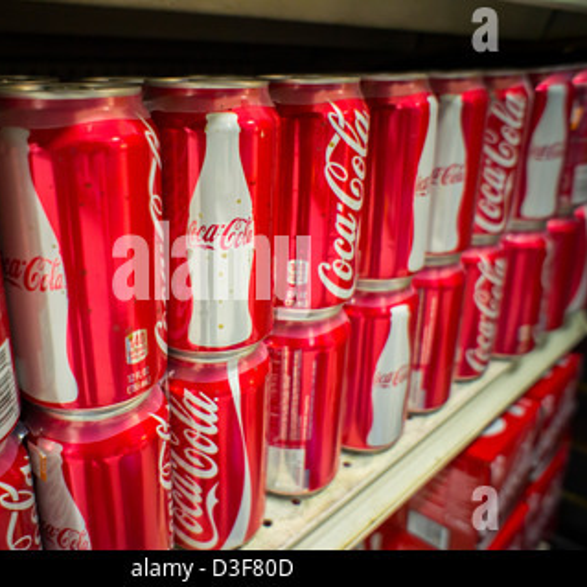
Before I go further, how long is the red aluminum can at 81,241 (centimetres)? About 12.1 centimetres, I think.
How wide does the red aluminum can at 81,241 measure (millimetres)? Looks like 60 millimetres.
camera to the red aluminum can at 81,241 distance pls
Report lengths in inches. I'd estimate 10.1 inches.
